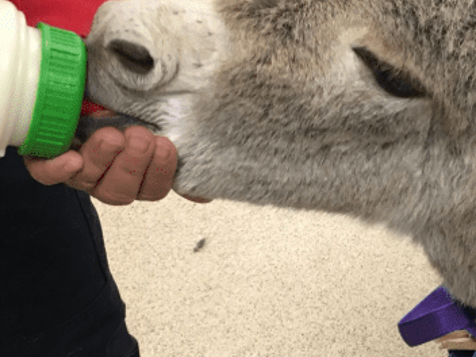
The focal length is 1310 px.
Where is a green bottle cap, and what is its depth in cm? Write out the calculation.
Position in the image: (57, 93)
Endpoints: (48, 157), (66, 30)
Apparent span = √((66 - 48)² + (157 - 30)²) = 128 px
True span ≈ 7.7 cm
Depth = focal length · true span / apparent span = 1310 · 7.7 / 128 = 78.8 cm
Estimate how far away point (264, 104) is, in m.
0.838
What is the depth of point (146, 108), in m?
0.827
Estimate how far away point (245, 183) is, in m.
0.870
